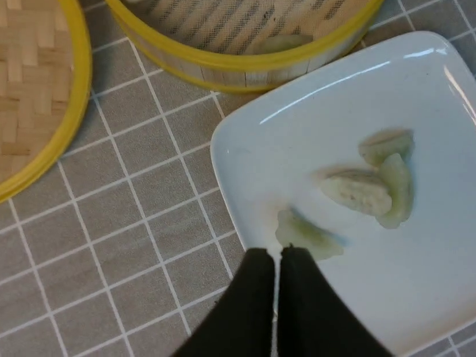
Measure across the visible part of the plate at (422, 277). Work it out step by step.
True size ≈ 24.1 cm
Edges: (310, 74), (453, 331)
Size in the image = √((453 − 310)² + (331 − 74)²) = 294 px
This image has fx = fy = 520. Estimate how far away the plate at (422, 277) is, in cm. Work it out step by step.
Distance from the camera = focal length × true size / size in the image = 520 × 24.1 / 294 = 42.6 cm
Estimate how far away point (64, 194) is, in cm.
43.8
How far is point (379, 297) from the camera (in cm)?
42.6
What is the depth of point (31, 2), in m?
0.427
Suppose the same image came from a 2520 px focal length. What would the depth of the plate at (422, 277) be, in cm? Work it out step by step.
Distance from the camera = focal length × true size / size in the image = 2520 × 24.1 / 294 = 206.6 cm
